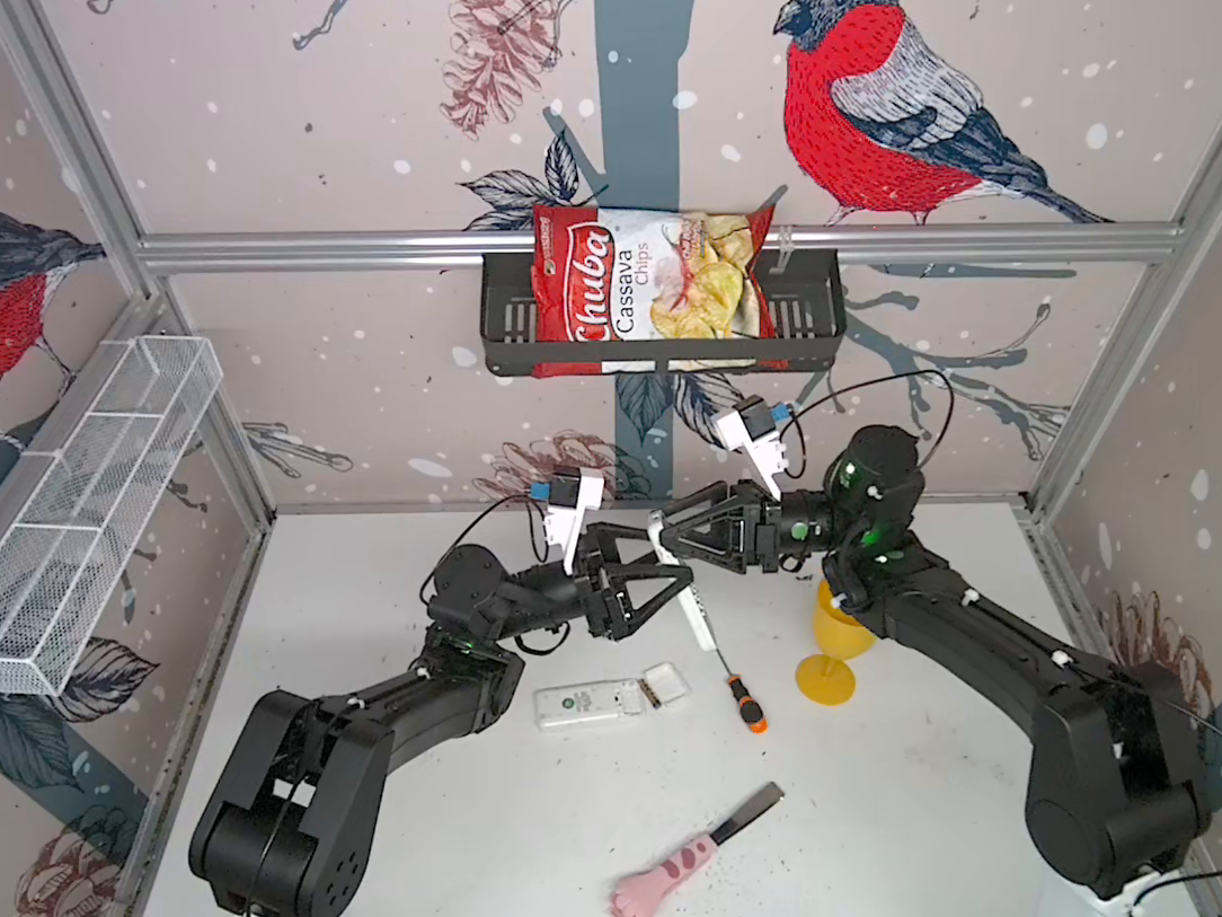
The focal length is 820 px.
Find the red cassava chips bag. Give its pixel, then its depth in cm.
(617, 292), 88.8 cm
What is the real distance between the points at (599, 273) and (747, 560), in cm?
38.0
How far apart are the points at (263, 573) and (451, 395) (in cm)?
36.9
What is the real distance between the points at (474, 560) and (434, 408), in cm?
53.8
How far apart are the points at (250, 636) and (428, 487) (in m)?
0.336
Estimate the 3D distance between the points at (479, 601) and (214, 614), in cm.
68.9
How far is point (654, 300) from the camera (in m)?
0.888
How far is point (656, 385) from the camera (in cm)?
113.7
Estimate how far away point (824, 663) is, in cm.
102.1
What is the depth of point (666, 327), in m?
0.903
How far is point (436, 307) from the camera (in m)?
1.030
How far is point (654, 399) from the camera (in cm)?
115.6
